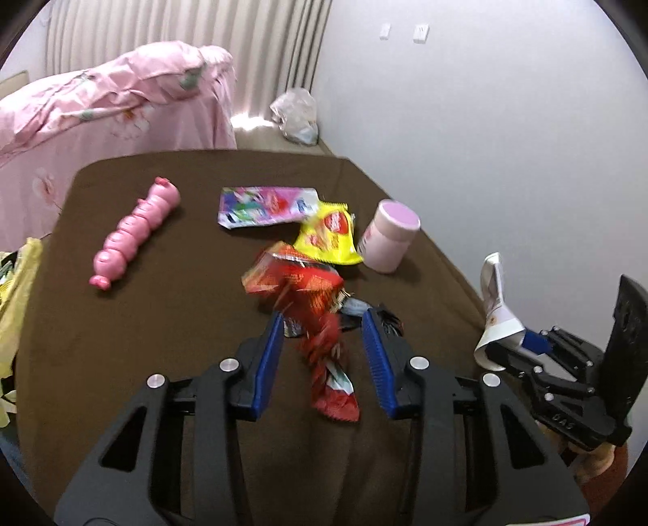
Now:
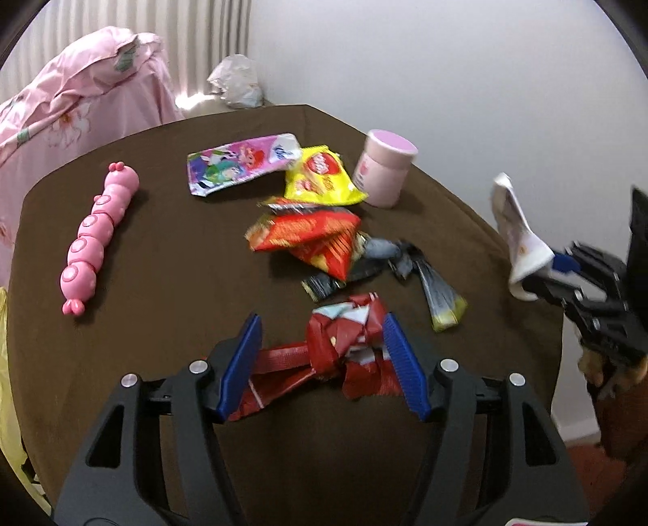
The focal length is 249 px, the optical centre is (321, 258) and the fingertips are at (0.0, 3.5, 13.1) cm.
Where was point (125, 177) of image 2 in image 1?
[167, 193]
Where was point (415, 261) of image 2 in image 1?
[387, 324]
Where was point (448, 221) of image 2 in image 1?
[440, 293]
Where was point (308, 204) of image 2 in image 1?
[305, 258]
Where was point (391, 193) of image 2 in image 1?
[391, 260]
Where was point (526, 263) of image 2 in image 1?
[493, 332]
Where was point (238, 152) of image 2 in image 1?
[265, 197]
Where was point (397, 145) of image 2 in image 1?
[402, 219]
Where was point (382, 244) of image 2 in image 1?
[360, 305]
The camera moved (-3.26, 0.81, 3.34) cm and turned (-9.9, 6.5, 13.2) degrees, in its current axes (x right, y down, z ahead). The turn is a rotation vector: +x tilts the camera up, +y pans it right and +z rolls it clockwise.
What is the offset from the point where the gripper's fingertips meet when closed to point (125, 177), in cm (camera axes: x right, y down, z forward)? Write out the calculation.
Same point in image 1: (167, 193)
Lens distortion: too large to triangulate
Estimated depth ≈ 16.3 cm
Right of the camera ≈ -17.6 cm
Down from the camera ≈ -7.3 cm
Offset = (right, down, depth) − fingertips = (-17.6, -7.3, 16.3) − (0.0, 3.5, 13.1) = (-17.6, -10.8, 3.2) cm
Would the fingertips close on that exact spot? no
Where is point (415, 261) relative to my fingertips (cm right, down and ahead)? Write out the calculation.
Same point in image 1: (387, 324)
Lens distortion: small
With the camera's turn undone = (387, 324) rotated by (9.9, -6.5, -13.2) degrees = (364, 266)
Parallax in x = 364 − 415 = -51 px
Pixels from centre = 364 − 321 = 43 px
Depth = (focal length × move right − pixels from centre × move ahead) / parallax = (249 × (-3.26) − 43 × 3.34) / (-51) = (-811.74 − 143.62) / (-51) = -955.36 / (-51) = 18.7 cm
Right of the camera ≈ 7.5 cm
Down from the camera ≈ 0.3 cm
Offset = (right, down, depth) − fingertips = (7.5, 0.3, 18.7) − (0.0, 3.5, 13.1) = (7.5, -3.2, 5.6) cm
Would the fingertips close on that exact spot? no
